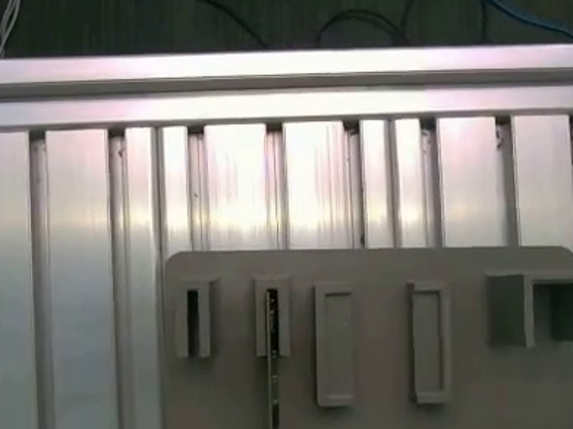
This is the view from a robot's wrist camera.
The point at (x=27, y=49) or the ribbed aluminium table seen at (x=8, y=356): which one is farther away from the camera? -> Between the point at (x=27, y=49) and the ribbed aluminium table seen at (x=8, y=356), the more distant from the lens is the point at (x=27, y=49).
